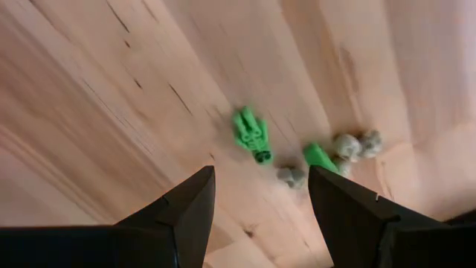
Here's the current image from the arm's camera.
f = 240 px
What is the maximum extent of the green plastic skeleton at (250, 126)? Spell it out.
three centimetres
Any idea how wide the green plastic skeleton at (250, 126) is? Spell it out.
two centimetres
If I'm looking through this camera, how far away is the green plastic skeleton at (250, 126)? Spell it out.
thirteen centimetres
